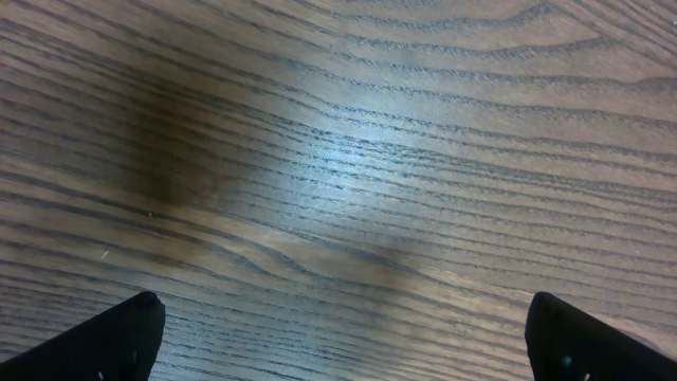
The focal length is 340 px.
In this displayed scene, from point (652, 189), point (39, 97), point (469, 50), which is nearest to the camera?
point (39, 97)

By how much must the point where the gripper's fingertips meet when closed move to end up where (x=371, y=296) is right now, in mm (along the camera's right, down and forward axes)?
(14, 10, 47)

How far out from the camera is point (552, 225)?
0.158 metres

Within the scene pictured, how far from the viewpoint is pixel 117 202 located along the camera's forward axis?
118mm

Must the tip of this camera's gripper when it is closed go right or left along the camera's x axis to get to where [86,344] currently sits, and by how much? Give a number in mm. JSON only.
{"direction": "left", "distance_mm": 49}

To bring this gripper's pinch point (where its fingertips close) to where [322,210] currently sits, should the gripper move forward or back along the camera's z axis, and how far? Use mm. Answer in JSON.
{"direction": "forward", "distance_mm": 39}

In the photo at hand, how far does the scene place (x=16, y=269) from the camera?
4.50 inches

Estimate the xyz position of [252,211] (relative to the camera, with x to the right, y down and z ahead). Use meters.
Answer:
(-0.033, 0.007, 0.128)

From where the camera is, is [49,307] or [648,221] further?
[648,221]

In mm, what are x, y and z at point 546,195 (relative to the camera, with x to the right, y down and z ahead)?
(94, 1, 155)

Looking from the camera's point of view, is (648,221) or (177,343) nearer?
(177,343)

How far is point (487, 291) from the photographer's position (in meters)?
0.154

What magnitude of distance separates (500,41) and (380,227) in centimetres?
9.2

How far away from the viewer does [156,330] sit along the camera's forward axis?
0.092 meters

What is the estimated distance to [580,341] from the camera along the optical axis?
7.0 cm

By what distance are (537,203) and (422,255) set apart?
59 mm

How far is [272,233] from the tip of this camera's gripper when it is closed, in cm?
4.7

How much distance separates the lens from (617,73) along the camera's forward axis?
0.155 m

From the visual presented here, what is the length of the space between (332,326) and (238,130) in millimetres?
86

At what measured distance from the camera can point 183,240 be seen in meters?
0.124

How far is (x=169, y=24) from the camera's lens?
11.5 cm

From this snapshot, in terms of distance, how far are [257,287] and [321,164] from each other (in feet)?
0.174

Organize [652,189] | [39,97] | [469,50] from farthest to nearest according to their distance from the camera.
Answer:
[652,189]
[469,50]
[39,97]

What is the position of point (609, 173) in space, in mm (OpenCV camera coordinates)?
(128, -9, 161)

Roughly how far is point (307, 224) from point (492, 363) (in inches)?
4.37

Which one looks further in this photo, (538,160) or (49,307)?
(538,160)

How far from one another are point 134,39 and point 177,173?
0.046 metres
